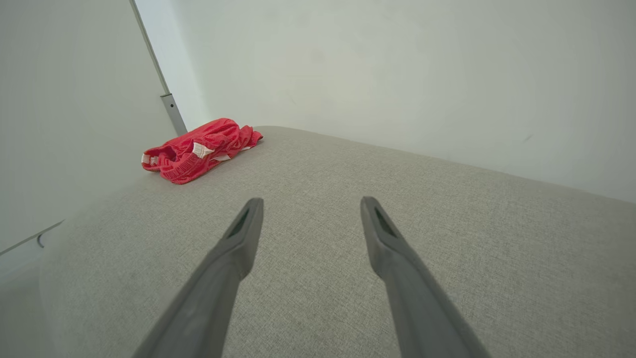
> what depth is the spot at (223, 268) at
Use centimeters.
Roughly 7.3 centimeters from the viewpoint.
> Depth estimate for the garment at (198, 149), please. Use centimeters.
I'd say 37.1 centimeters.
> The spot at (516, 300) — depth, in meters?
0.167 meters.
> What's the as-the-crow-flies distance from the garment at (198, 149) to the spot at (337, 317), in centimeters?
Roughly 31.9 centimeters.
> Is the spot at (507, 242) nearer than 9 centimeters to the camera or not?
Nope
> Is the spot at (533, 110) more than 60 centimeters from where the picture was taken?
Nope
